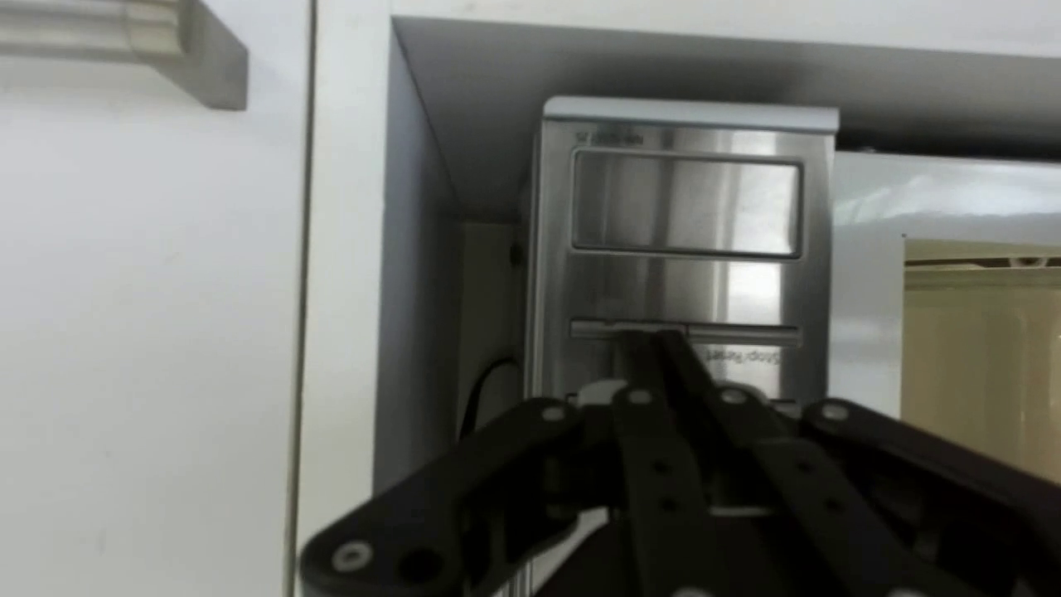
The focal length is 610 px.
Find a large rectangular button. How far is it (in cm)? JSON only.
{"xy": [687, 204], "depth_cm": 17.5}
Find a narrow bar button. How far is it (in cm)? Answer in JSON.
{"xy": [745, 334], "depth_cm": 17.6}
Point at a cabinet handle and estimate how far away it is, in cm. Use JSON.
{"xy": [90, 31], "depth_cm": 12.5}
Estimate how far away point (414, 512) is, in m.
0.092
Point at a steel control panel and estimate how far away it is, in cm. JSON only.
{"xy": [646, 285], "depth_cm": 17.5}
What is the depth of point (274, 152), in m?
0.159
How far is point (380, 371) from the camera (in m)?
0.168
